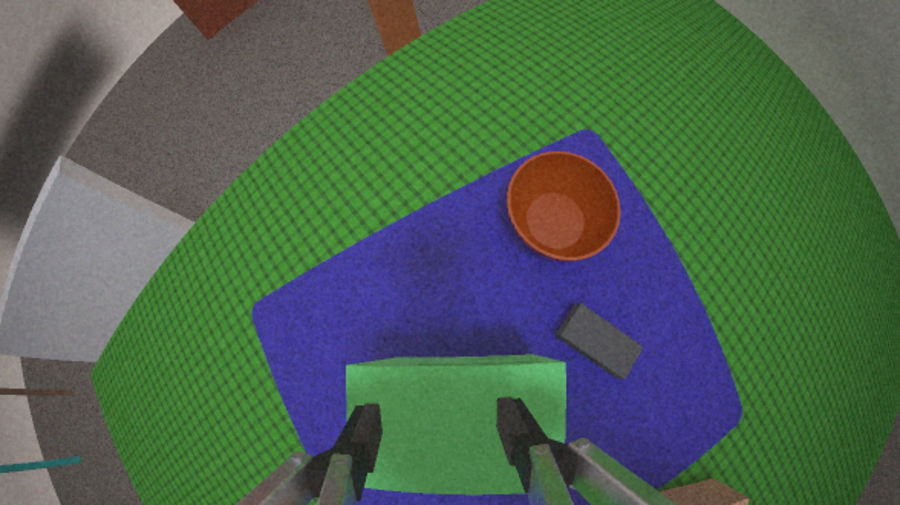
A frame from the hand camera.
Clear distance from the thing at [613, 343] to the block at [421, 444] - 2.4 cm
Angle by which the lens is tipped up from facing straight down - 16 deg
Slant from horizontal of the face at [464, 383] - 0 deg
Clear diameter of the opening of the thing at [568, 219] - 9.0 cm
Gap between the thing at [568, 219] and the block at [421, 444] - 7.3 cm
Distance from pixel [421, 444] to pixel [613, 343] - 17.3 cm
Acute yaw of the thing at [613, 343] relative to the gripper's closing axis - 38 deg
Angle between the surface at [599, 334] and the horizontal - 0 deg
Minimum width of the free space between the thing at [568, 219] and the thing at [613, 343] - 3.3 cm
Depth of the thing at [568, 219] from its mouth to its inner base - 4.1 cm
